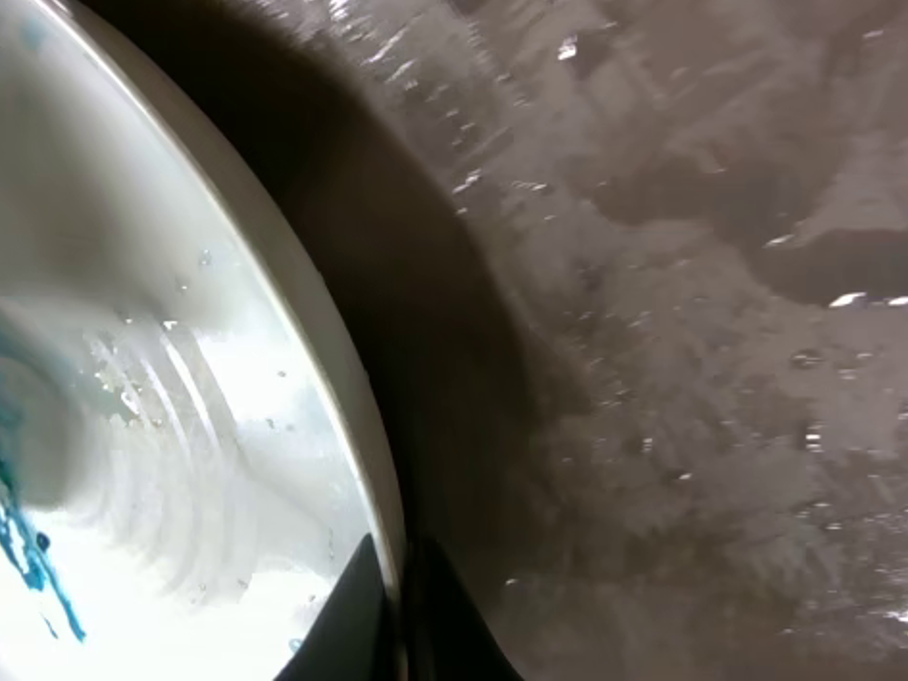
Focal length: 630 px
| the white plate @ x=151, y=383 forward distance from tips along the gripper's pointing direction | 2.5 centimetres |
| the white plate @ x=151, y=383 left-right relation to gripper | left |
